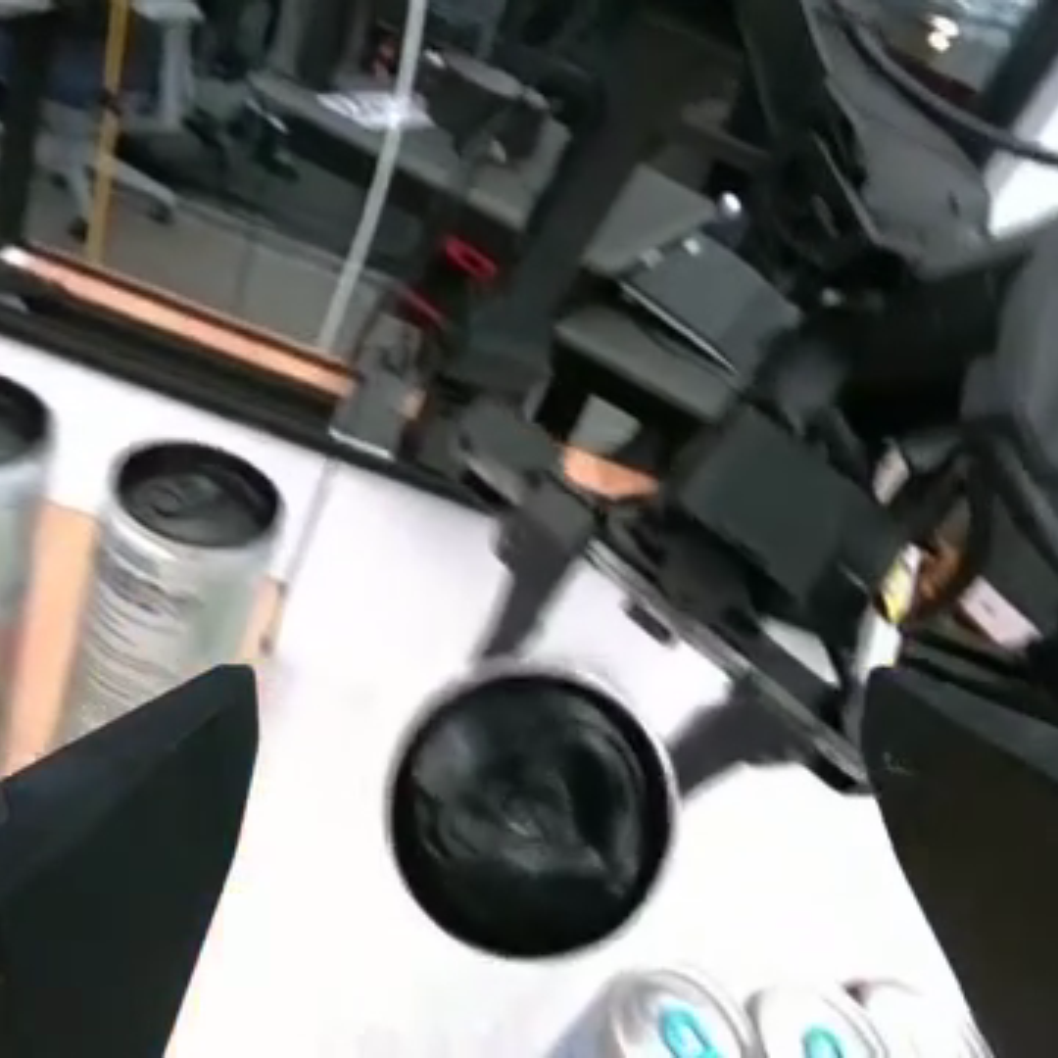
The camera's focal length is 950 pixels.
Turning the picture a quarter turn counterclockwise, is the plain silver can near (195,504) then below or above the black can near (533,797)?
Below
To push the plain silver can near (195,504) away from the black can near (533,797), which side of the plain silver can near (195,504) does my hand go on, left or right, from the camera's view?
Right
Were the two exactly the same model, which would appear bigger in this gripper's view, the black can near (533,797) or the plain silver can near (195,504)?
The black can
